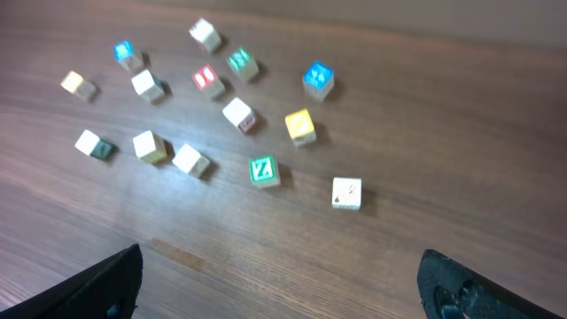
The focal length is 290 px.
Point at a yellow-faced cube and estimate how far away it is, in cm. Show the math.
Location: (298, 120)
Edges: (294, 112), (307, 143)
Apparent span = √((307 - 294)² + (143 - 112)²) = 34 px
Physical span ≈ 4.1 cm
Distance from the camera = focal length · physical span / apparent span = 290 · 4.1 / 34 = 35.0 cm
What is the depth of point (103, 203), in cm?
41.5
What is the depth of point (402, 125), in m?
0.358
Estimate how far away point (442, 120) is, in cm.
34.9
